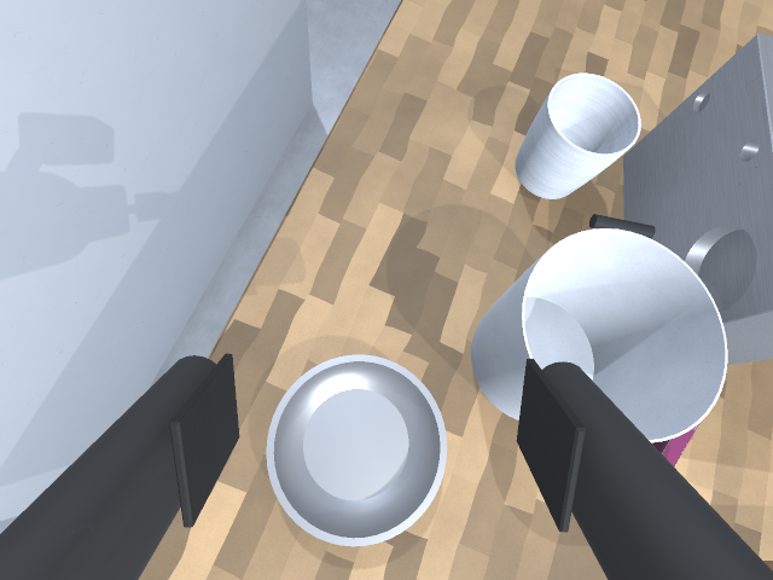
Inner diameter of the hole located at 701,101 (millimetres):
12
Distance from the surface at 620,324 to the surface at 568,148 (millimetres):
98
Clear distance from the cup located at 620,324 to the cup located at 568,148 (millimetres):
60
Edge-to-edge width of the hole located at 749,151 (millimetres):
9
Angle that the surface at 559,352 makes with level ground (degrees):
0
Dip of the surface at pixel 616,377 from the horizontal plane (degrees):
85
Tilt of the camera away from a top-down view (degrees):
18
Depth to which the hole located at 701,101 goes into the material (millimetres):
4
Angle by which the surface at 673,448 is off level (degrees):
1
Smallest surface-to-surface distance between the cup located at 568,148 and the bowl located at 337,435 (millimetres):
144
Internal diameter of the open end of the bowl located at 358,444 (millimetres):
78
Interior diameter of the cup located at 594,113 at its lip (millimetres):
51
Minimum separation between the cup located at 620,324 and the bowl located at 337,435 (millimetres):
29
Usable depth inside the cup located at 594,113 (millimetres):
52
